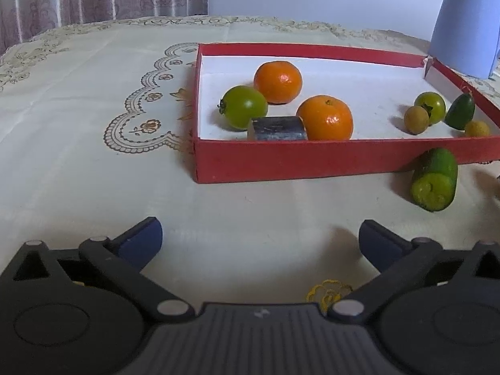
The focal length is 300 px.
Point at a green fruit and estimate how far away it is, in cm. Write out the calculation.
Position in the image: (243, 103)
Edge pixels: (227, 119), (259, 92)
Span in the image = sqrt((259 - 227)^2 + (119 - 92)^2) = 42 px
Real span: about 3.2 cm
Distance from the camera = focal length * real span / span in the image = 300 * 3.2 / 42 = 22.9 cm
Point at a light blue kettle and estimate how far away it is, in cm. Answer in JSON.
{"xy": [469, 27], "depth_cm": 43.1}
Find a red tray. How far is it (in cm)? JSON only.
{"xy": [377, 83], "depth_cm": 33.7}
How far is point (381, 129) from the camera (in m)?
0.26
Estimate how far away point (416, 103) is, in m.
0.27
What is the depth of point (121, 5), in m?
0.83
